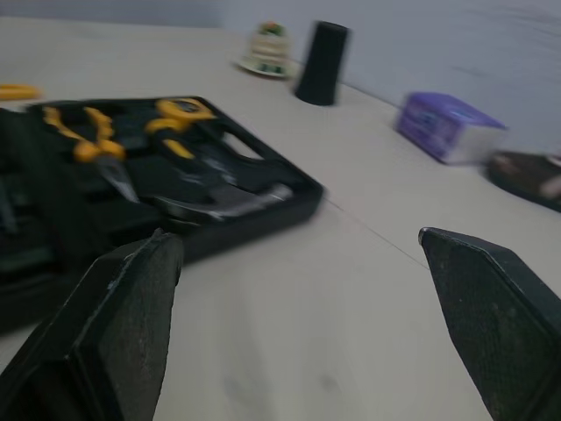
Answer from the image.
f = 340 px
Query: The case at pixel (167, 185) and pixel (415, 100): which is further from the camera?
Result: Pixel (415, 100).
Query: Calculate the distance from pixel (450, 267) to the case at pixel (167, 185). (Unit: centimetres)
Result: Approximately 21.6 centimetres.
Query: what depth is pixel (514, 332) at
(Unit: centimetres)
Result: Approximately 6.3 centimetres.
Query: How far into the scene is pixel (504, 299), counting from the camera in centimetres?
Result: Approximately 6.5 centimetres.
Query: Distance between pixel (504, 299) and pixel (415, 100) please
(Unit: centimetres)
Result: Approximately 51.5 centimetres.
